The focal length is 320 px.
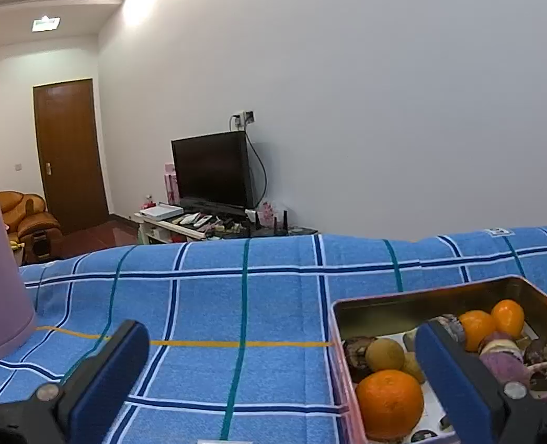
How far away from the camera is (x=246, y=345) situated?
27.7cm

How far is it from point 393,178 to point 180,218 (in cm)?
141.7

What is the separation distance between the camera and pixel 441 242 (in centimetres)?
32.5

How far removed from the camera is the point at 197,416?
19.8 centimetres

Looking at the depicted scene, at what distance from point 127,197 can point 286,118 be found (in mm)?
2716

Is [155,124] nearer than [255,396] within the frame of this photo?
No

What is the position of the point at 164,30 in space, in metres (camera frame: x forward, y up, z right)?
(2.274, 1.649, -0.934)

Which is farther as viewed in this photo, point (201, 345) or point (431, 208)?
point (431, 208)

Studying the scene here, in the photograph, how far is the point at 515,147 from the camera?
89.1cm

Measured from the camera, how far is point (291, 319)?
0.974 feet

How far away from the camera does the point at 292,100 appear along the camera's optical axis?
1.572 meters

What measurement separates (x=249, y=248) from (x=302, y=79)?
4.509 ft

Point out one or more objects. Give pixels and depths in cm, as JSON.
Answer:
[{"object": "large orange", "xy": [389, 403], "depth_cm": 15.6}]

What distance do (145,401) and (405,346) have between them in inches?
8.39

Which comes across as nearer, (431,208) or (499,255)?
(499,255)

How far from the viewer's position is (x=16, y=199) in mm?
2840

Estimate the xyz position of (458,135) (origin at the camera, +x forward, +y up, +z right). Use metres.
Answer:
(1.046, 0.338, 0.704)

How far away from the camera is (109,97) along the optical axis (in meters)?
3.492
